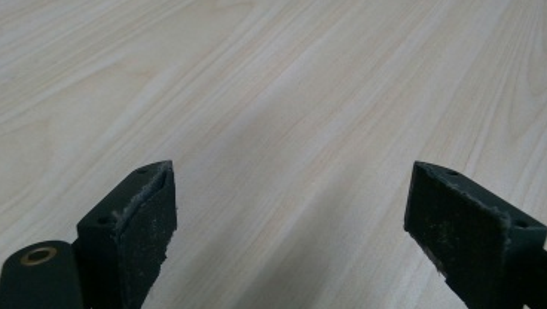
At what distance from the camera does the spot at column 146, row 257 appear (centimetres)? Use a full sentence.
The camera is separated from the spot at column 146, row 257 by 7.5 cm.

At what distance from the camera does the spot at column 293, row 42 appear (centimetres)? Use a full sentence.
The camera is separated from the spot at column 293, row 42 by 19.1 cm.

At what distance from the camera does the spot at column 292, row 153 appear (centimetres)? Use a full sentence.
The camera is separated from the spot at column 292, row 153 by 15.4 cm.

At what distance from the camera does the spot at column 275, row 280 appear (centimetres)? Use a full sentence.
The camera is separated from the spot at column 275, row 280 by 12.6 cm.

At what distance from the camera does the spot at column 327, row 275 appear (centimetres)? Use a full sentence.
The camera is separated from the spot at column 327, row 275 by 13.0 cm.

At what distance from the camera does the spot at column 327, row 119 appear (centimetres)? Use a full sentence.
The camera is separated from the spot at column 327, row 119 by 16.7 cm.

